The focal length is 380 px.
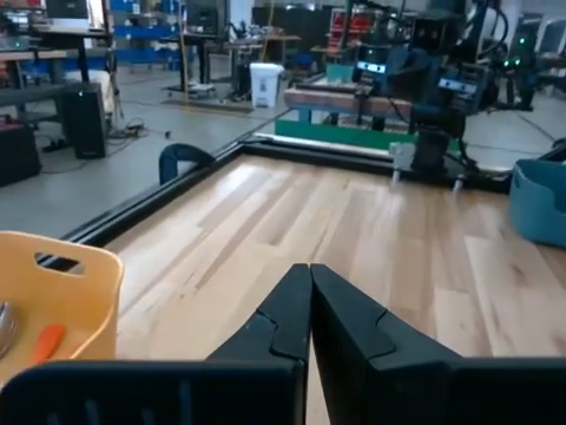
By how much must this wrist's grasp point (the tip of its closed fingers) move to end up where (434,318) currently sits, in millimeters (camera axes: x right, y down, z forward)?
(135, 80, 251)

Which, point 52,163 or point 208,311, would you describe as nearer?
point 208,311

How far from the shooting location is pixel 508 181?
26.36 inches

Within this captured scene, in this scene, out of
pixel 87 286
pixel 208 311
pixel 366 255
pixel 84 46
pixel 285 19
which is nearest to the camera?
pixel 87 286

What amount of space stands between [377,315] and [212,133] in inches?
165.85

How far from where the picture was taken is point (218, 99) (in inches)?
220.39

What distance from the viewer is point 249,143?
816 mm

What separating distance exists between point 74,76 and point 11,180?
1.769m

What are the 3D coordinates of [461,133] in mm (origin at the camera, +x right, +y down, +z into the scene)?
(310, -136, 667)

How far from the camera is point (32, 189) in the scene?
278.1 cm

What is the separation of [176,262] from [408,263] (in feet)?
0.868

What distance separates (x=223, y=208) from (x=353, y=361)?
1.644 ft

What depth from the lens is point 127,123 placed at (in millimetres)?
4278

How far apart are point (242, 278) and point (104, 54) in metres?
4.662

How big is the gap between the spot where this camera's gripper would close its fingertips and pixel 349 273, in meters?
0.323

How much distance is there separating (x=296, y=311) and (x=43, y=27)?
15.242 feet

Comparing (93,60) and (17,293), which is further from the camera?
(93,60)

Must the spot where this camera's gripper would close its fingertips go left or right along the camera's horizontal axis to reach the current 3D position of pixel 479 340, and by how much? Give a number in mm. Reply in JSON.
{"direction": "right", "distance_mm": 165}

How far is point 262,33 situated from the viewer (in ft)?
16.943

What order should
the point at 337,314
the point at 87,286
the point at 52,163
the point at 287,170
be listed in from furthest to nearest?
the point at 52,163 → the point at 287,170 → the point at 87,286 → the point at 337,314

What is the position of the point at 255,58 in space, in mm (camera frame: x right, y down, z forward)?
(-401, -2215, 5502)

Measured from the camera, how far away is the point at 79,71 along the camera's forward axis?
4075 mm

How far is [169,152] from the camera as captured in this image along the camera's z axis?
67.4 cm

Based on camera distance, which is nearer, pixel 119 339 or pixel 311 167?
pixel 119 339

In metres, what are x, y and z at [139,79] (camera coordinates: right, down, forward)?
(-2.210, -2.044, 5.841)

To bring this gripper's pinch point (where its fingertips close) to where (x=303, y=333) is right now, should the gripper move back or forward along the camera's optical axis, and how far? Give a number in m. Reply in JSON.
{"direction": "back", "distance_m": 0.045}

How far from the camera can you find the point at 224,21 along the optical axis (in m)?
5.115
